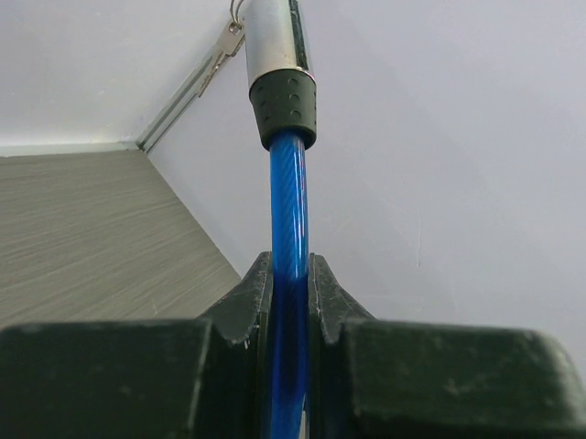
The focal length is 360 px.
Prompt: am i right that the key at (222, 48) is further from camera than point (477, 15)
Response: yes

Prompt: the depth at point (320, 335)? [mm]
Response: 68 mm

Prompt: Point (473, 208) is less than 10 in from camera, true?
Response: no

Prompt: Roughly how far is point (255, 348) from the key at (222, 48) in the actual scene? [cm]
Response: 76.4 cm

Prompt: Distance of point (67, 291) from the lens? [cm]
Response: 48.0 cm

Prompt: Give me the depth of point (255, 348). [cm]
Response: 7.4 cm

